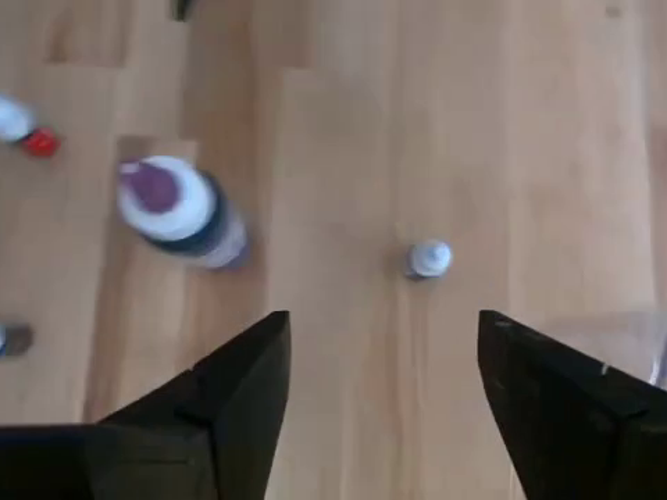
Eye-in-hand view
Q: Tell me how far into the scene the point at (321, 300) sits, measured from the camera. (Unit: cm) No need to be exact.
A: I'd estimate 24cm.
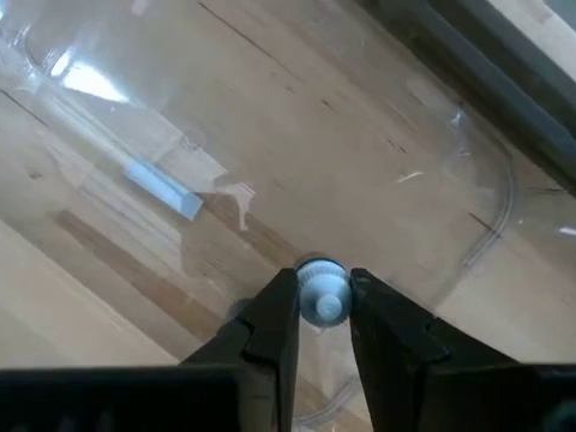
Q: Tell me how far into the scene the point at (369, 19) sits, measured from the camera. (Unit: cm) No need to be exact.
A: I'd estimate 14cm.
